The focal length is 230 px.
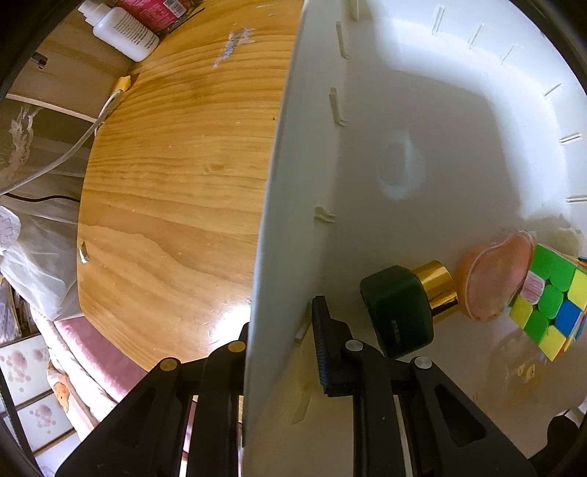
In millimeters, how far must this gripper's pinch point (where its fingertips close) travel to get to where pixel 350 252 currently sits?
45

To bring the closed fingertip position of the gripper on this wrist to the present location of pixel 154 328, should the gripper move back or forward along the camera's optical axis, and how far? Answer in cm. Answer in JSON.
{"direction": "forward", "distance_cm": 3.4}

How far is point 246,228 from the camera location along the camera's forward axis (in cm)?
14.0

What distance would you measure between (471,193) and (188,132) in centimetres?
20.3

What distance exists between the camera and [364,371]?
62mm

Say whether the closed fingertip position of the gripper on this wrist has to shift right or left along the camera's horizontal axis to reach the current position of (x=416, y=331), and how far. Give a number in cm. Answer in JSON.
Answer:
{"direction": "right", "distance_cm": 5.4}

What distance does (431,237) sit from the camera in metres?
0.11

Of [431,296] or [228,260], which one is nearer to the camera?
[431,296]

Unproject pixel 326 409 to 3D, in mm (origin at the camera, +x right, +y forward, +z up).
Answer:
(23, 131, -119)

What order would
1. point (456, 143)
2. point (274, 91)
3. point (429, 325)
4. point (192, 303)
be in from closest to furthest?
point (429, 325) → point (456, 143) → point (274, 91) → point (192, 303)

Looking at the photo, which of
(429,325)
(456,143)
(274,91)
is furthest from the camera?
(274,91)

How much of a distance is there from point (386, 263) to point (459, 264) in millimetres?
50

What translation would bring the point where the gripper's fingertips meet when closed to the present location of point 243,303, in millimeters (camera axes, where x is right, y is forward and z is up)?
(-34, 14, -4)

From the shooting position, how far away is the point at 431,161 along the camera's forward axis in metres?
0.11

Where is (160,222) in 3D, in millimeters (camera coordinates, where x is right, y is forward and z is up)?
(-105, 154, 18)

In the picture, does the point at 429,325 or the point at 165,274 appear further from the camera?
the point at 165,274

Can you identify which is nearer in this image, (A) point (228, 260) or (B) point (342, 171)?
(B) point (342, 171)

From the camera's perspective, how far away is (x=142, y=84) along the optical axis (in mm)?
156

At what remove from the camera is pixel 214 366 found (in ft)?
0.21

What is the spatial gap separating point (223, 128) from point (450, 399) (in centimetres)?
18.9

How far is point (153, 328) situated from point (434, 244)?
227 millimetres

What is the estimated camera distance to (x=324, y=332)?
8.6 centimetres

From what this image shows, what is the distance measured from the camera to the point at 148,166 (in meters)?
0.15

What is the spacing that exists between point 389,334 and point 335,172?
0.09 m

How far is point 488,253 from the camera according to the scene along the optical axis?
0.10 meters

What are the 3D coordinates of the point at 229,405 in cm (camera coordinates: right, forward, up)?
(-1.8, 4.9, -4.4)
